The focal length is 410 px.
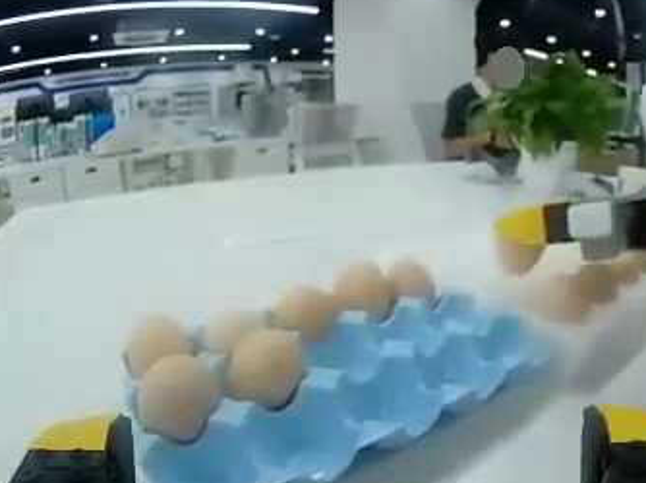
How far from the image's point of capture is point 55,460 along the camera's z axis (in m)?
0.07

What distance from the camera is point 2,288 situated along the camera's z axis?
1.294ft

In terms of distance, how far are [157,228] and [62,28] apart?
5873mm

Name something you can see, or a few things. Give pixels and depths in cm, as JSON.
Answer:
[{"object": "potted plant", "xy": [557, 114], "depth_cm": 74.2}, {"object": "white table", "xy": [101, 277], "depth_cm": 43.8}]

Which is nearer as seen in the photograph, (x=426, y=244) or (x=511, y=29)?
(x=426, y=244)

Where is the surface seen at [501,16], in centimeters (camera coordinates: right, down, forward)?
(218.7, -279.1, 418.0)

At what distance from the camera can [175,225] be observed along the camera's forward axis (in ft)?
2.17

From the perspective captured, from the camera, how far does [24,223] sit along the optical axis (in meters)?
0.71

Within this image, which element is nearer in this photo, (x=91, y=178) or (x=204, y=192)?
(x=204, y=192)

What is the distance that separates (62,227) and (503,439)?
30.77 inches

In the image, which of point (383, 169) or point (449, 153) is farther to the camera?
point (449, 153)

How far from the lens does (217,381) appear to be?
189 mm

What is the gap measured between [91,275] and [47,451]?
16.72 inches

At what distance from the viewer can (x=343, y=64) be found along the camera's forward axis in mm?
4043

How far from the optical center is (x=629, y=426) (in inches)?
3.19

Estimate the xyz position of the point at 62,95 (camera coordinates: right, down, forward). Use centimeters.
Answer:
(-372.4, -200.2, 469.2)

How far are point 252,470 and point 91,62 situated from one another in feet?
20.69

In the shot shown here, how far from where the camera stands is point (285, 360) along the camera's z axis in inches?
7.86
